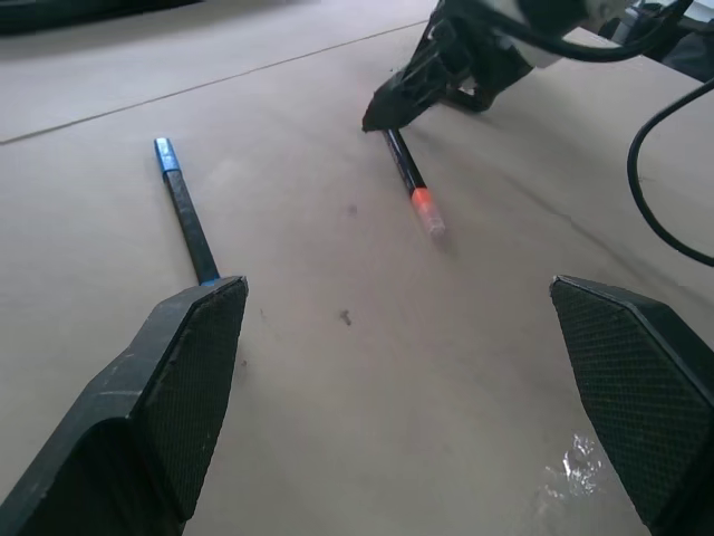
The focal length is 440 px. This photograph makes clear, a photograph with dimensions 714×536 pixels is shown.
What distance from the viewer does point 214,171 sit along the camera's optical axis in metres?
0.253

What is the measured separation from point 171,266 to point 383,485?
5.17 inches

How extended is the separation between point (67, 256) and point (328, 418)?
0.450 ft

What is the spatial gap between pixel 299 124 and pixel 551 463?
0.821ft

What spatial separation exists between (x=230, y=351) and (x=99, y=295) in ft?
0.408

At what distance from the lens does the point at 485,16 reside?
0.751ft

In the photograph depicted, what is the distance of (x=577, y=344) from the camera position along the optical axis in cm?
9.1

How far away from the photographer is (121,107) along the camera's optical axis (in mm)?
280

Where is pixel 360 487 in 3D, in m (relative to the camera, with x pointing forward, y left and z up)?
(0.153, -0.001, -0.077)

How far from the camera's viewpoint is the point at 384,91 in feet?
0.903

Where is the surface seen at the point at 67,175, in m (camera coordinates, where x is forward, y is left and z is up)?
(0.229, 0.154, 0.049)

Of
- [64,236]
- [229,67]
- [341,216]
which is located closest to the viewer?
[64,236]

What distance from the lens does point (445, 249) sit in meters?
0.244

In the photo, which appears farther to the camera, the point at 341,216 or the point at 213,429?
the point at 341,216

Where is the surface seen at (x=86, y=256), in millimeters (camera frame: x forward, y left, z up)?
(196, 123, 6)

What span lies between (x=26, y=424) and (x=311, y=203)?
16.2 cm

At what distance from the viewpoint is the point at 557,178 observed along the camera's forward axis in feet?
1.039

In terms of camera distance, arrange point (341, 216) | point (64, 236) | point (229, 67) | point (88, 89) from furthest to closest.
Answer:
point (229, 67), point (88, 89), point (341, 216), point (64, 236)

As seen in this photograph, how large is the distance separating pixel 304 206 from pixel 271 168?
38 mm

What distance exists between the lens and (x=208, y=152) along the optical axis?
0.263 metres

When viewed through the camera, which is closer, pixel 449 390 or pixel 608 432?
pixel 608 432

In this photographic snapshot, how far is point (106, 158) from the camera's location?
243mm
